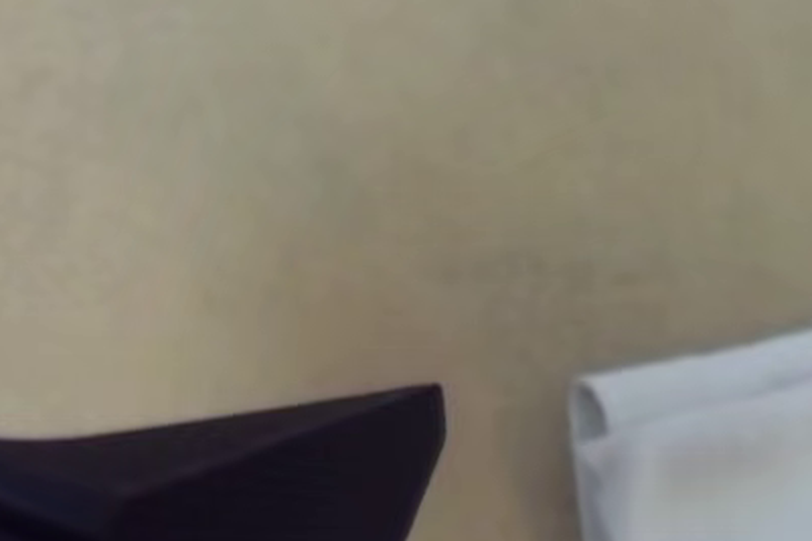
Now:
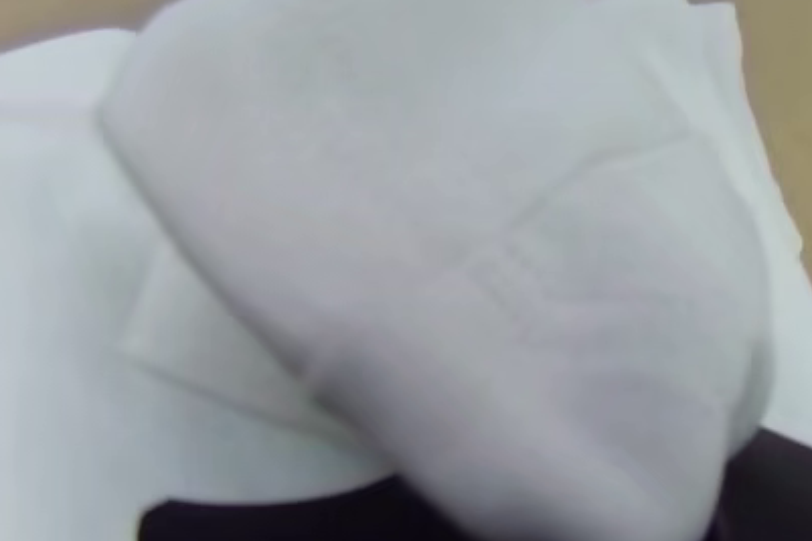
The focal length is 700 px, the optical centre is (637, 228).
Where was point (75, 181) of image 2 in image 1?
out of view
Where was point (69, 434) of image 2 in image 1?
out of view
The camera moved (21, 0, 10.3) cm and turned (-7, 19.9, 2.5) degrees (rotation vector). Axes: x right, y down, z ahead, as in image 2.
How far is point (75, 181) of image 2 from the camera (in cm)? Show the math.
In image 1: out of view, so can't triangulate
Estimated depth ≈ 14.0 cm
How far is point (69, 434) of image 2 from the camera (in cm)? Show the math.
In image 1: out of view, so can't triangulate
Estimated depth ≈ 13.1 cm
